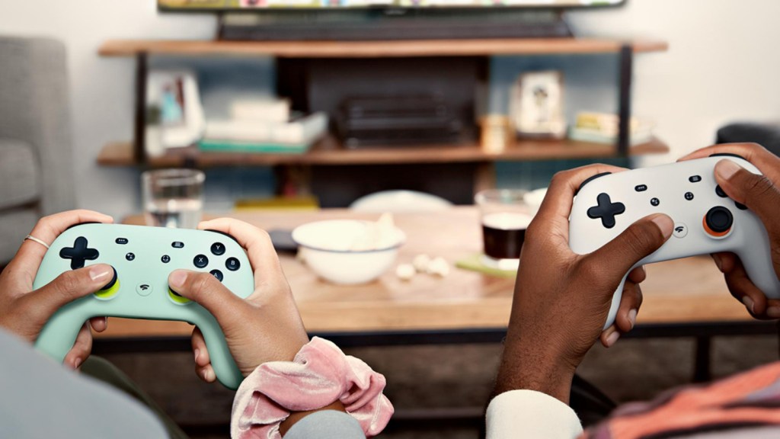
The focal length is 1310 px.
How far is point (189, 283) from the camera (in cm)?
97.6
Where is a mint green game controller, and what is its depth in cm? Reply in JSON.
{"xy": [143, 283], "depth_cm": 101.9}
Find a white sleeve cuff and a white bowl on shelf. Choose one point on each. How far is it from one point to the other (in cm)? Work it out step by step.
White sleeve cuff: pixel (530, 416), depth ≈ 97.7 cm
White bowl on shelf: pixel (343, 251), depth ≈ 154.4 cm
Difference across the image ≈ 19.5 cm
Depth difference = 154.4 - 97.7 = 56.7 cm
Straight-line distance = √(difference across the image² + depth difference²) = √(19.5² + 56.7²) = 60.0 cm
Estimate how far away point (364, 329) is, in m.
1.51
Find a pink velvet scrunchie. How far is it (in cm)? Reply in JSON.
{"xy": [310, 391], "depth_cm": 95.6}
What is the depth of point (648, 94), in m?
3.44
